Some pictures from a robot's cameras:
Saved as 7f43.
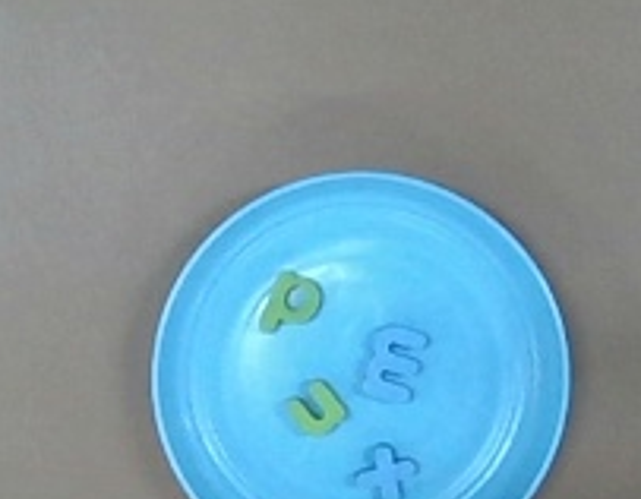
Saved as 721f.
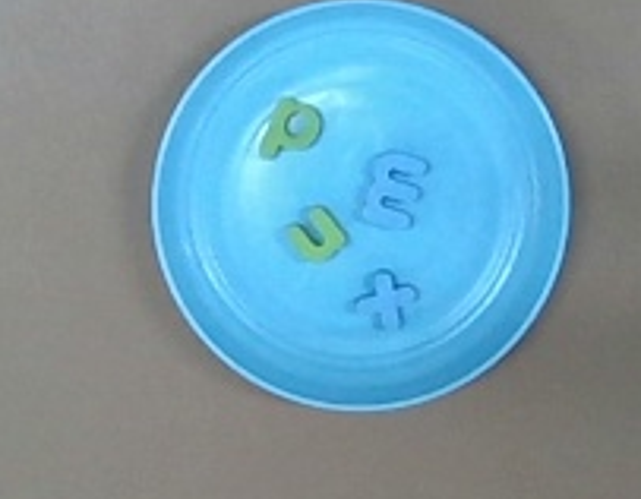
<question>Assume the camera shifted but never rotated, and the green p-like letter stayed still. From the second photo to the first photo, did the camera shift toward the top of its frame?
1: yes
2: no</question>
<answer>1</answer>
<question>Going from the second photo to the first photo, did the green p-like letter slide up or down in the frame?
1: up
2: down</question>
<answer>2</answer>
